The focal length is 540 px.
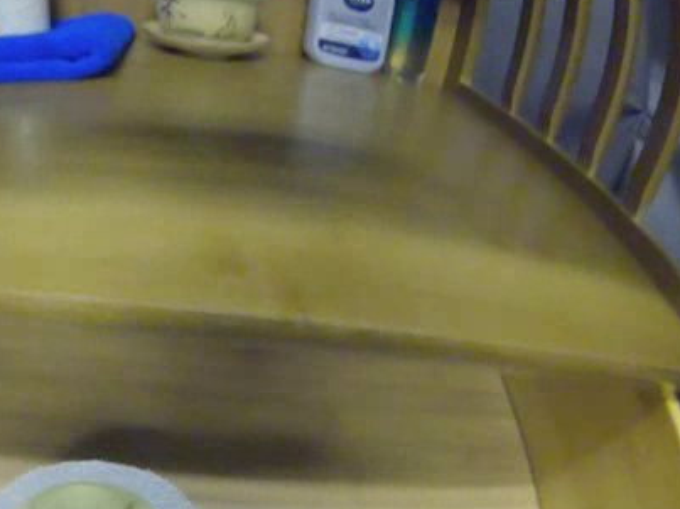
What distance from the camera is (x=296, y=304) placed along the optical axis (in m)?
0.140

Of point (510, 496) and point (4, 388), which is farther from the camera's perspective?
point (510, 496)

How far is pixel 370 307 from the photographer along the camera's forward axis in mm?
149

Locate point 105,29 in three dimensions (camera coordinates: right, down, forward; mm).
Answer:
(-137, -186, 324)

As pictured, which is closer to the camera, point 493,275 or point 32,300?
point 32,300

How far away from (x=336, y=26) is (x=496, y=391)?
30.8 cm

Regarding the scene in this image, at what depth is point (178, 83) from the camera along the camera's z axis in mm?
292

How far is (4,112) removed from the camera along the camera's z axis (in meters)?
0.213

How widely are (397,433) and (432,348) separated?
0.448 ft

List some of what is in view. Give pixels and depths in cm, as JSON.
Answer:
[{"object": "saucer", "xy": [208, 46], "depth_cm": 33.7}, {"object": "teal bottle", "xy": [414, 17], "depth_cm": 41.3}, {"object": "folded blue cloth", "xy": [9, 48], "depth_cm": 24.7}]

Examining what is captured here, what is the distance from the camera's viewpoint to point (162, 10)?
0.327m

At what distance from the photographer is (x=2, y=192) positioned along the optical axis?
0.494ft

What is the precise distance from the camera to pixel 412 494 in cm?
23.7

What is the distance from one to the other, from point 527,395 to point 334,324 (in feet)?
0.676

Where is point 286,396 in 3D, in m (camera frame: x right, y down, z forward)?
(-0.025, 0.080, 0.263)

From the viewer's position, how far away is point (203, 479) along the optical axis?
207mm

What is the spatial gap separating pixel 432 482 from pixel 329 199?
0.162 meters

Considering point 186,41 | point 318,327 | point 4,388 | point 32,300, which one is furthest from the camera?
point 186,41
